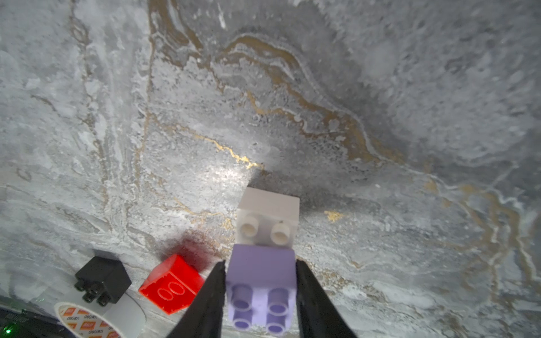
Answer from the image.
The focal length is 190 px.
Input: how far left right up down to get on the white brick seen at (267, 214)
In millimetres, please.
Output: right by 2, then up by 25
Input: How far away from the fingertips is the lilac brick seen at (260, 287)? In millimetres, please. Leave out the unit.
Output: 16
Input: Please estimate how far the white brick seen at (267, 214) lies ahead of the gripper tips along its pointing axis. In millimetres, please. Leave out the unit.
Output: 12
